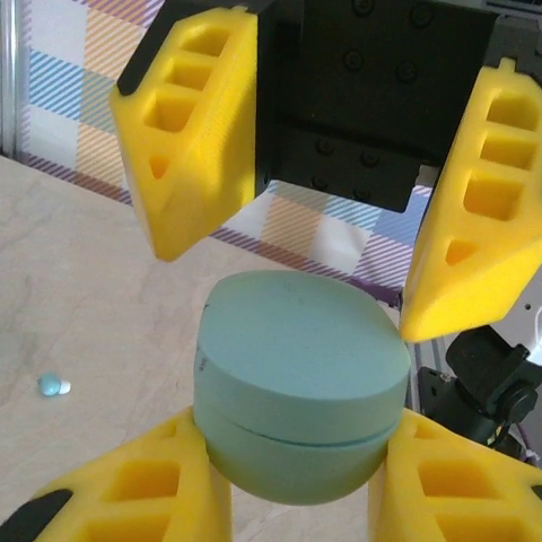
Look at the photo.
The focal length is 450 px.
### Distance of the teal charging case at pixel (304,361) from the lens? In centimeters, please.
Looking through the camera, the teal charging case at pixel (304,361) is about 7.1 cm away.

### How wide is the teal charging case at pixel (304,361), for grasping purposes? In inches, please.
The physical width of the teal charging case at pixel (304,361) comes out to 1.4 in.

